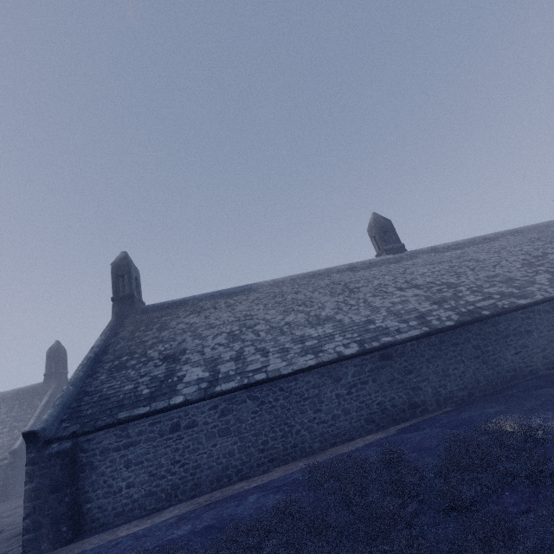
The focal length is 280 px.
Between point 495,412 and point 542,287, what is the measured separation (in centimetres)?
929

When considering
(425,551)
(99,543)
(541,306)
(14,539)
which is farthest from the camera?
(541,306)

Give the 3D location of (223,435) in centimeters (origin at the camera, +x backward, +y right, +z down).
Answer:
(-962, -185, 551)

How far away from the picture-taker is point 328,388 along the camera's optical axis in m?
10.6

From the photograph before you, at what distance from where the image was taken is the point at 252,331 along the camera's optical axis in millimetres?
13289

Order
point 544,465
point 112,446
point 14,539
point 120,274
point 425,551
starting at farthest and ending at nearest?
point 120,274 → point 14,539 → point 112,446 → point 544,465 → point 425,551

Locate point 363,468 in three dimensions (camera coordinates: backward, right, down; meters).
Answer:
(-6.40, 1.99, 4.43)

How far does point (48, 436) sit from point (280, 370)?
781cm

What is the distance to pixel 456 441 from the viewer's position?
5.87m

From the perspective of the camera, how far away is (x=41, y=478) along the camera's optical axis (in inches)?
328

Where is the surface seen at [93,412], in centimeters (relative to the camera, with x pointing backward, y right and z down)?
(-975, -647, 477)

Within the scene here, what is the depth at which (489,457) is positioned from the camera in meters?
5.14

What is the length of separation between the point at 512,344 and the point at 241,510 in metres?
12.7

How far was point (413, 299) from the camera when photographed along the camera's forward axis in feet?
47.0

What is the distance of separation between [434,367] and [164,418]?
1056 centimetres

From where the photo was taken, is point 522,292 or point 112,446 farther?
point 522,292

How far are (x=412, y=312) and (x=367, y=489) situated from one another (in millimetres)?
9495

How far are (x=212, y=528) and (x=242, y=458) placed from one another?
317 centimetres

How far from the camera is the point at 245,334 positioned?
13148 mm

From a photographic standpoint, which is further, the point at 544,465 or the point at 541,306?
the point at 541,306

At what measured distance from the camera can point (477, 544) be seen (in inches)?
118

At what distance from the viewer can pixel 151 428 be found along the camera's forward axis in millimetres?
9469

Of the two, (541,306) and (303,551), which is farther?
(541,306)
